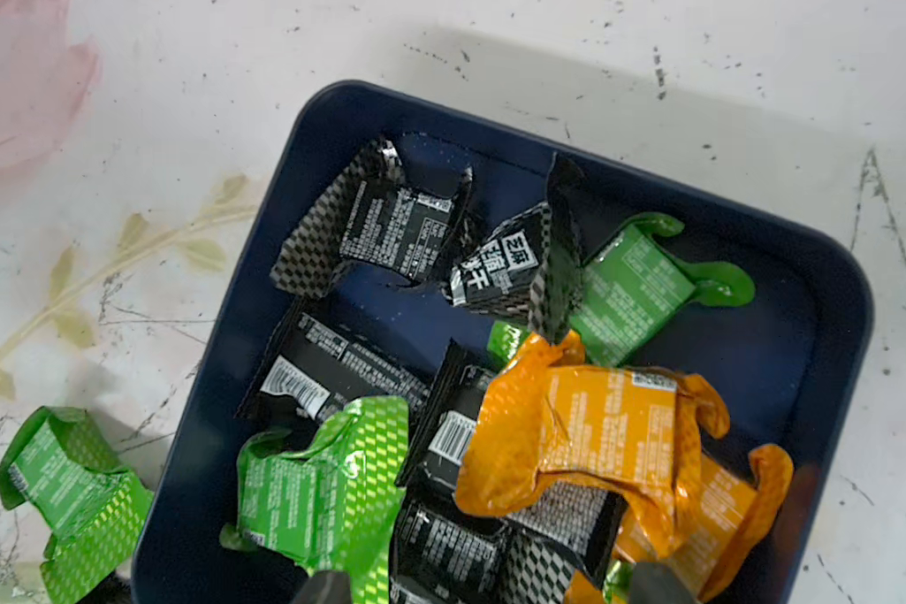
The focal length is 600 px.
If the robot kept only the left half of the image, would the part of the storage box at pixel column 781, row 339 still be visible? No.
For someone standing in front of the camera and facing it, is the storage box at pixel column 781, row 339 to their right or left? Left.
